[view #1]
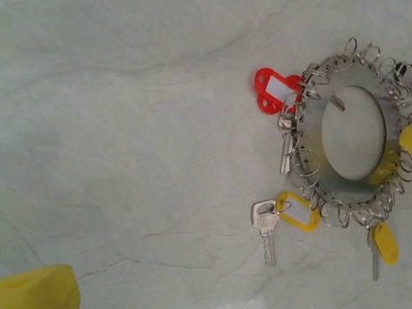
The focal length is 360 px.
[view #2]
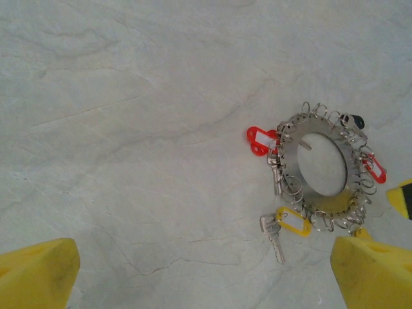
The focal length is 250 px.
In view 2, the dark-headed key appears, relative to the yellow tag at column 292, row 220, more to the right.
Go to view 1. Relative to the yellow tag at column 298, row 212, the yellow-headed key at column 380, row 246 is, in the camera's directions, 8.5 centimetres right, 4.2 centimetres down and 5.0 centimetres forward.
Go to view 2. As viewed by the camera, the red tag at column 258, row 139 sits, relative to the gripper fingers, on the right.
